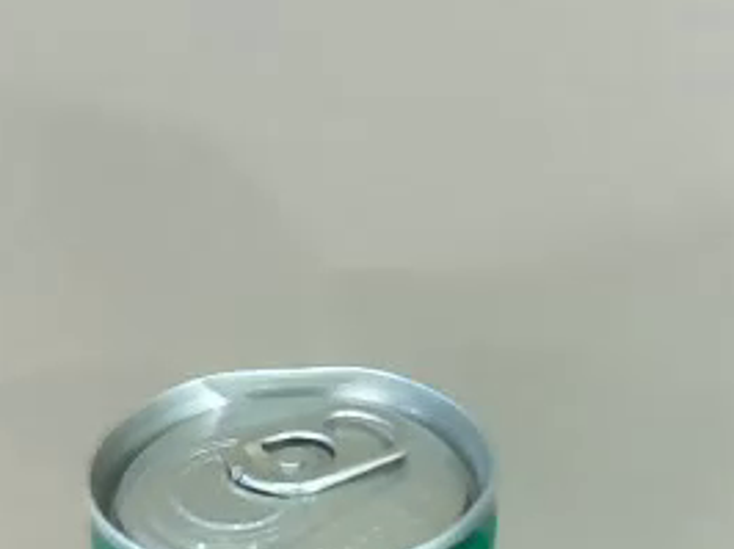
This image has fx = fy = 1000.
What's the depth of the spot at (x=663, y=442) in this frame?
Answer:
0.200m
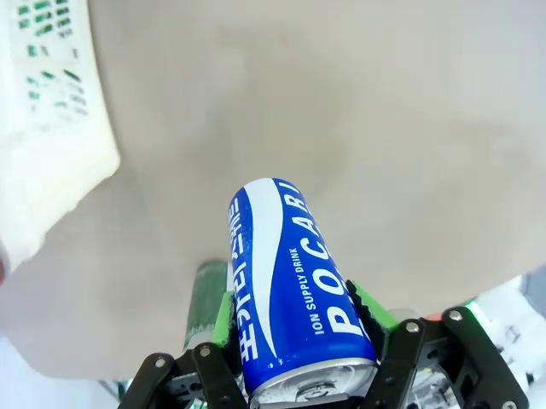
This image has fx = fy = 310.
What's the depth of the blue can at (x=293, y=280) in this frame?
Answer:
0.115m
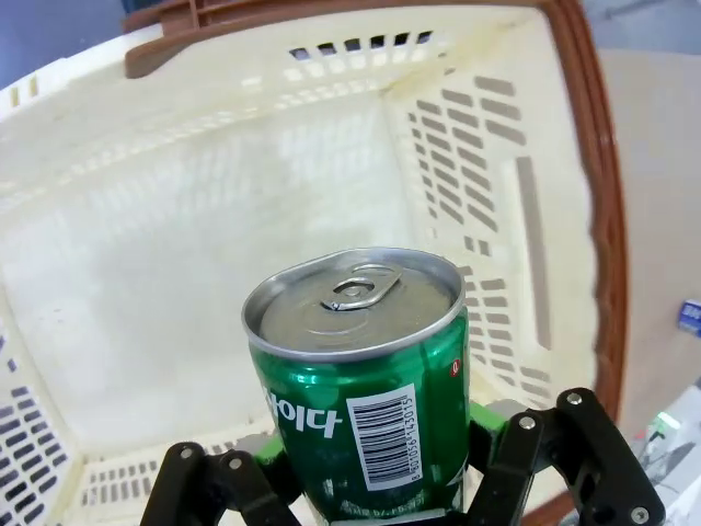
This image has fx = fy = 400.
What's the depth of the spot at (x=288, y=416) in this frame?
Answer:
0.092m
